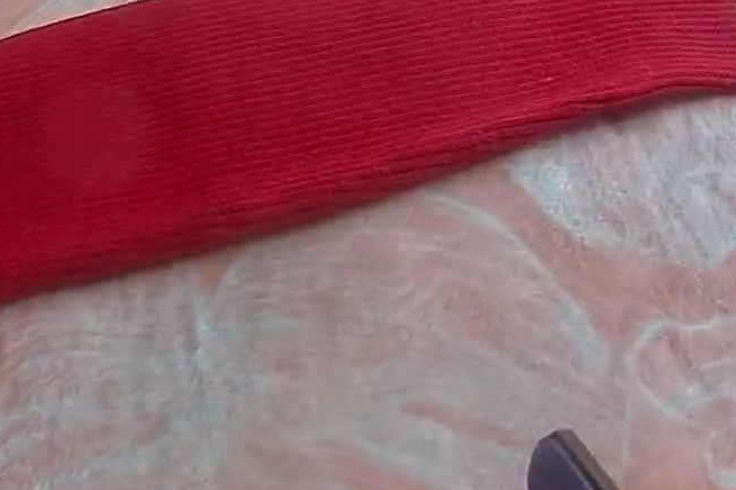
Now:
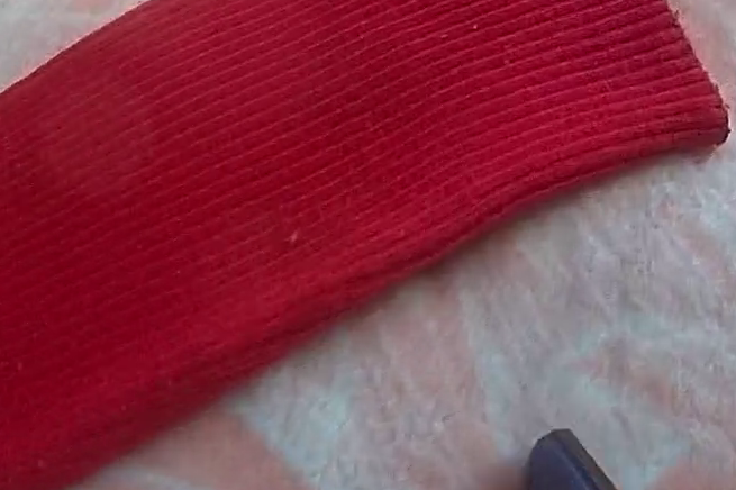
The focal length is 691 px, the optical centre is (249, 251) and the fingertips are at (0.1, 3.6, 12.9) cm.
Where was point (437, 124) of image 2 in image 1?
[627, 44]
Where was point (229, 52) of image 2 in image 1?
out of view
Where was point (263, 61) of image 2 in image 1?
out of view
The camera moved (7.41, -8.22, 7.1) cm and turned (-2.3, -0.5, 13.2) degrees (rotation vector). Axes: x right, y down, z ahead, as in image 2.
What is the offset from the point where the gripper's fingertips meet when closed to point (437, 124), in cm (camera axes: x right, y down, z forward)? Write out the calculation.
Same point in image 1: (627, 44)
Lens distortion: too large to triangulate
Depth ≈ 12.9 cm
Right of the camera ≈ 3.6 cm
Down from the camera ≈ -2.5 cm
Offset = (right, down, depth) - fingertips = (3.6, -2.5, 12.9) - (0.1, 3.6, 12.9) = (3.5, -6.1, 0.0) cm
Is that point where the fingertips would close? no
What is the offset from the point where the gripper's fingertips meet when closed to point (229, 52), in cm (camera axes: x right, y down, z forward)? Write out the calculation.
Same point in image 1: out of view, so can't triangulate
Depth ≈ 14.8 cm
Right of the camera = (x - centre x) * depth / focal length = (229 - 249) * 14.8 / 691 = -0.4 cm
Down from the camera = (y - centre y) * depth / focal length = (52 - 251) * 14.8 / 691 = -4.3 cm
Offset = (right, down, depth) - fingertips = (-0.4, -4.3, 14.8) - (0.1, 3.6, 12.9) = (-0.5, -7.9, 1.9) cm
Is that point where the fingertips would close? no
